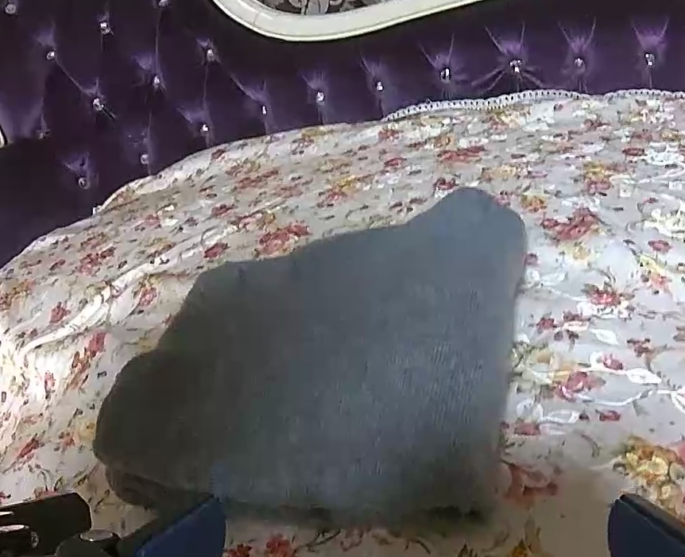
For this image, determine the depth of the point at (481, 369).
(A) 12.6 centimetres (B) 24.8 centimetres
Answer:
B
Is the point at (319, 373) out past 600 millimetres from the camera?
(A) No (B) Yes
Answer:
A
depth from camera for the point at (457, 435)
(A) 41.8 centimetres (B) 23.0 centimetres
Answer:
B
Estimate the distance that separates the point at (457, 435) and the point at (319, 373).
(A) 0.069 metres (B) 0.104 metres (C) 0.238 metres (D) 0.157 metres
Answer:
A
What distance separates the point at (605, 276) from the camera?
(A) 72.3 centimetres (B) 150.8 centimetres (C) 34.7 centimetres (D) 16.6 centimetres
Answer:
C
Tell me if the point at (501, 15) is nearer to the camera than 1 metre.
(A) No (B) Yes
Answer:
B
